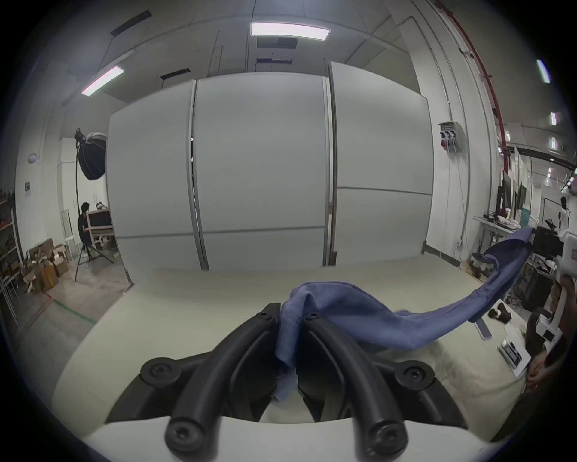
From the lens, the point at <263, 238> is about 126.8 cm away.
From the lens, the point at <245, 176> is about 112.2 cm away.
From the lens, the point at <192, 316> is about 54.0 cm away.
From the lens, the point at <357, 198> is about 125.9 cm away.
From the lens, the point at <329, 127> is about 109.1 cm away.
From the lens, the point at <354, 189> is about 123.4 cm away.
